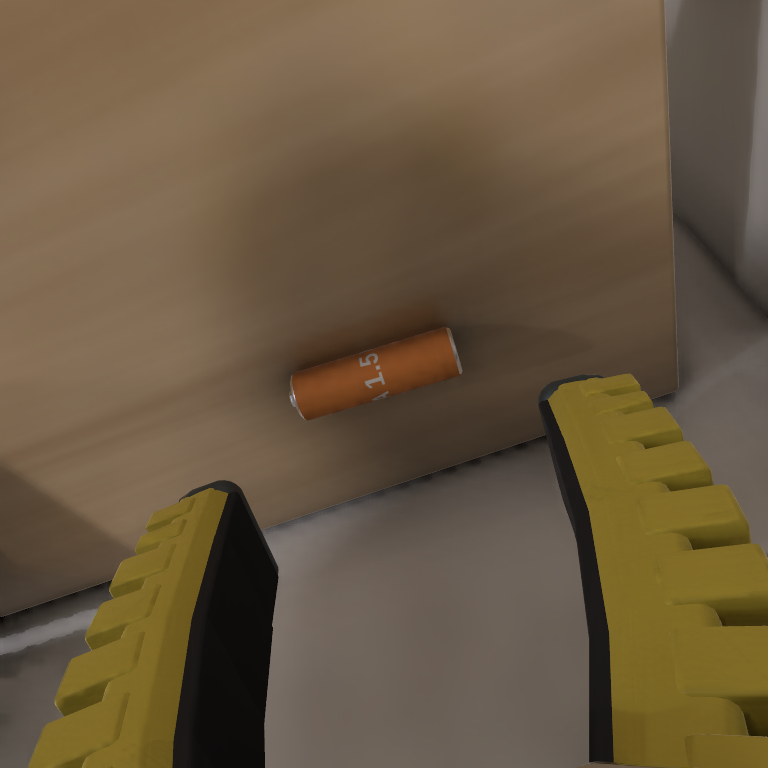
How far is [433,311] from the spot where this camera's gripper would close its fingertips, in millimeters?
58

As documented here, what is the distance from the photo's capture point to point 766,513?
0.181 meters

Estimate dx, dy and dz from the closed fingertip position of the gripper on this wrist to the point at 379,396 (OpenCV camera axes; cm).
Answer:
(-0.5, -2.2, 3.7)

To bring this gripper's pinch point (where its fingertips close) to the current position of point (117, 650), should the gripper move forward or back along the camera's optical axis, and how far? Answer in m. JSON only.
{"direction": "back", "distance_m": 0.045}

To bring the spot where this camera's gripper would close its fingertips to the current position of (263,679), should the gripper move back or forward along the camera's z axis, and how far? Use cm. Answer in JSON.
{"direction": "back", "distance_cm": 2.4}

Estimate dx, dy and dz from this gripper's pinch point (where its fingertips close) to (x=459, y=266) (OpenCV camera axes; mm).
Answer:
(16, -56, 25)

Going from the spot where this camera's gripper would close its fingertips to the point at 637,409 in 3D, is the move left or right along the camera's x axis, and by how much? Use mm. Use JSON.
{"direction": "right", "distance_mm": 42}

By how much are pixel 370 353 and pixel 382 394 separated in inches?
0.48

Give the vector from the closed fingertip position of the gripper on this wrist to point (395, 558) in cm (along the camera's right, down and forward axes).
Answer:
(0.0, 3.6, 7.7)

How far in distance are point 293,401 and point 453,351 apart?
0.048 meters

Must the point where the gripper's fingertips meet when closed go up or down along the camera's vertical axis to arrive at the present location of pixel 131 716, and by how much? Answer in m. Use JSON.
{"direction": "down", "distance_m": 0.018}

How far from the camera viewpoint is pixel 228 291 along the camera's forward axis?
6.26 inches

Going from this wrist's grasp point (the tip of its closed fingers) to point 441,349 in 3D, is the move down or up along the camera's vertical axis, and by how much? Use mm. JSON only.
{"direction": "up", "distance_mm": 35}

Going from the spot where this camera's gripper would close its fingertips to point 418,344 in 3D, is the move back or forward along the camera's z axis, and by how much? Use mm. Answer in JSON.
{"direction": "forward", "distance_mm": 33}

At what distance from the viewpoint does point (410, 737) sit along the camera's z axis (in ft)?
0.583

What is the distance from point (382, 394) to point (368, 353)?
1.2cm

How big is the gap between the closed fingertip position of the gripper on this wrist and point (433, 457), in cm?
8.5

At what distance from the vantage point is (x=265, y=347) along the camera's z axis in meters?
0.174

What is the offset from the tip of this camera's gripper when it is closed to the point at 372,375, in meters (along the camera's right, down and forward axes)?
(-0.007, -0.027, 0.033)

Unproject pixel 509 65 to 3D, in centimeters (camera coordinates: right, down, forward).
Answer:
(2.6, -6.6, 12.8)
